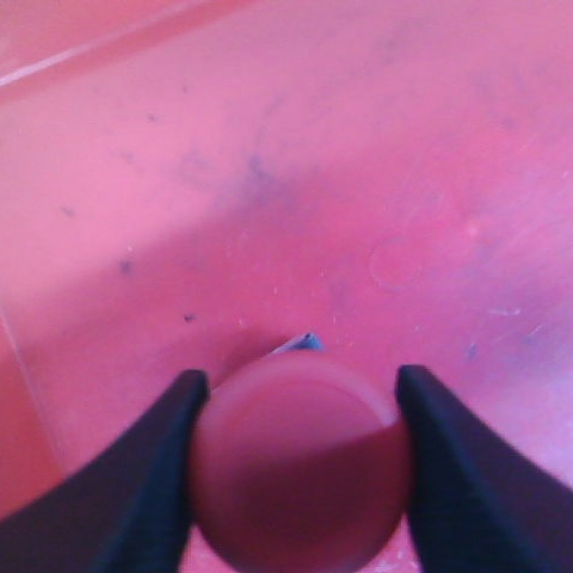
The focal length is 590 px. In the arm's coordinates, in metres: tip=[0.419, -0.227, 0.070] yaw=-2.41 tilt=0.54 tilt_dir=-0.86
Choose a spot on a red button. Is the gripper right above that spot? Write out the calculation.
Red button: pixel (300, 450)
Spot straight below the gripper: (308, 407)
Gap right in the picture: about -0.002 m
Gap up in the picture: about -0.005 m
Picture right, in the arm's axes = (cos(yaw), sin(yaw)) = (cos(-2.41), sin(-2.41)) = (-0.744, -0.668)
Picture up, in the arm's axes = (-sin(yaw), cos(yaw)) = (0.668, -0.744)
Move = gap right * picture right + gap up * picture up = -0.002 * (-0.744, -0.668) + (-0.005) * (0.668, -0.744) = (-0.002, 0.005) m
New position = tip + move = (0.419, -0.227) + (-0.002, 0.005) = (0.417, -0.222) m
Length of the move = sqrt((-0.002)^2 + 0.005^2) = 0.005 m
Lined up (within 0.02 m)? 0.005 < 0.02, so yes
